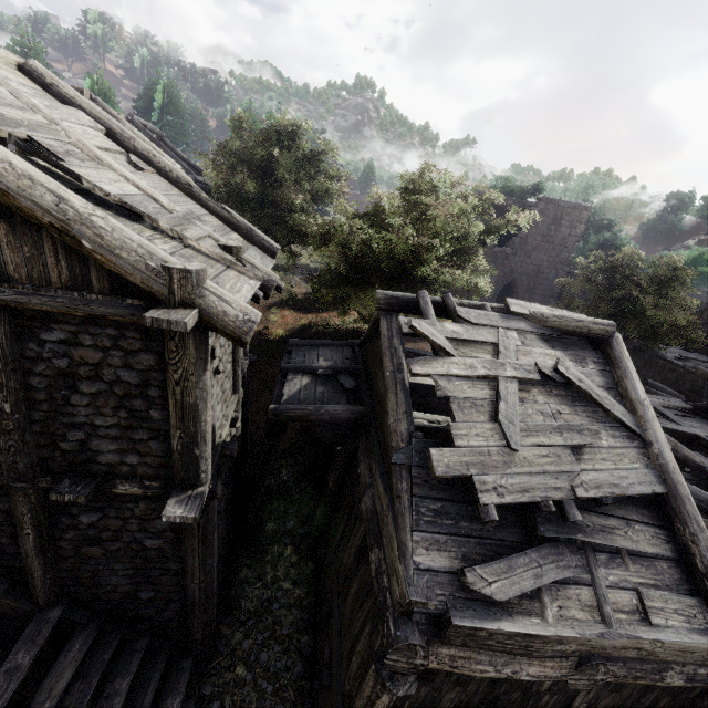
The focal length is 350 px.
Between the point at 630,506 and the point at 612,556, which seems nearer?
the point at 612,556

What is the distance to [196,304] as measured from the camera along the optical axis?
4578 mm

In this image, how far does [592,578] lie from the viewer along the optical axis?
5027 mm

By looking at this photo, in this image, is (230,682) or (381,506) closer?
(381,506)

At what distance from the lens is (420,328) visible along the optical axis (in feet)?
19.1

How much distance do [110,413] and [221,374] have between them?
197cm

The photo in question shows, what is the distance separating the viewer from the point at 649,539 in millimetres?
5512

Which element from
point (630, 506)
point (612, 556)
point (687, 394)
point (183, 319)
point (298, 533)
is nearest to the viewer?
point (183, 319)

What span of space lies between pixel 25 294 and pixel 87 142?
3.47m

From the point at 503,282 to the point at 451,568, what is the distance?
2514 cm

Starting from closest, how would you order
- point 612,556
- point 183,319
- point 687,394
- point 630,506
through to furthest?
1. point 183,319
2. point 612,556
3. point 630,506
4. point 687,394

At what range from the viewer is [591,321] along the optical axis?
7434 millimetres

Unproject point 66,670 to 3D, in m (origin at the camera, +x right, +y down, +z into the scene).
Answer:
(-4.73, 5.22, 5.83)

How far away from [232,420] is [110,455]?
2422 mm

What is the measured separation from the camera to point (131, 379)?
5012 mm

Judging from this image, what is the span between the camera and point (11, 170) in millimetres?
3945

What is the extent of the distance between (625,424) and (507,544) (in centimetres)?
337

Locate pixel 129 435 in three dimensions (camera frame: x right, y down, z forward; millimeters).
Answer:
(-3367, 1222, 5320)

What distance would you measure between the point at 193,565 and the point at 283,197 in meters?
15.9

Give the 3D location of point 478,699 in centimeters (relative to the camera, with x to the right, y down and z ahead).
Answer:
(170, 473, 485)

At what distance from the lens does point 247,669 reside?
7.55 metres

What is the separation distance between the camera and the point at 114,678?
630 centimetres

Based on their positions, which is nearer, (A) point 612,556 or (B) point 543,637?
(B) point 543,637
